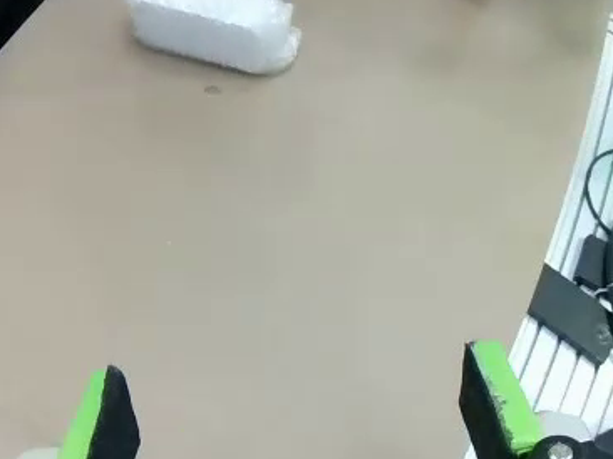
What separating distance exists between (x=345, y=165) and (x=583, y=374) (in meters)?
0.378

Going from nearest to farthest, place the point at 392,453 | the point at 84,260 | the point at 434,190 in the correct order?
the point at 392,453 → the point at 84,260 → the point at 434,190

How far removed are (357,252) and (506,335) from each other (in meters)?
0.152

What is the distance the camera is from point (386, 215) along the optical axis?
21.38 inches

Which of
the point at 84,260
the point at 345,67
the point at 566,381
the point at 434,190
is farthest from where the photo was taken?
the point at 566,381

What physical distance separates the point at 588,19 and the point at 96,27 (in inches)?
22.61

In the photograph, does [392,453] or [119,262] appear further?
[119,262]

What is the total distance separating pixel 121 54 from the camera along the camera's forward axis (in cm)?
58.9

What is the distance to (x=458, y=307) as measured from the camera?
0.516 m

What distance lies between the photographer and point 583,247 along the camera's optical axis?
2.258 ft

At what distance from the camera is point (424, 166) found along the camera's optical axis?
56.3 centimetres

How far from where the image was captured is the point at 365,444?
47.0 cm

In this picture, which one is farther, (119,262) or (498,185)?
(498,185)

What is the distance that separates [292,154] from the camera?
558 millimetres

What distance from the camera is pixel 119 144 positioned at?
1.807 ft

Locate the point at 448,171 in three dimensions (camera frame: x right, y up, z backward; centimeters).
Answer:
(13.4, 5.4, -56.3)

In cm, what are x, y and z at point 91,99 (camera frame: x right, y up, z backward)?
(-21.4, 12.9, -56.7)

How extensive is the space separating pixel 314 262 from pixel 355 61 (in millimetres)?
219

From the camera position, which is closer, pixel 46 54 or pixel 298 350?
pixel 298 350

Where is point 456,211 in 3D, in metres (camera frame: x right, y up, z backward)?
(0.139, 0.015, -0.548)

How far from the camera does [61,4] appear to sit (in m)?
0.610

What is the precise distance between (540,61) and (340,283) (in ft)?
1.120

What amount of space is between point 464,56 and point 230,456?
0.458 m
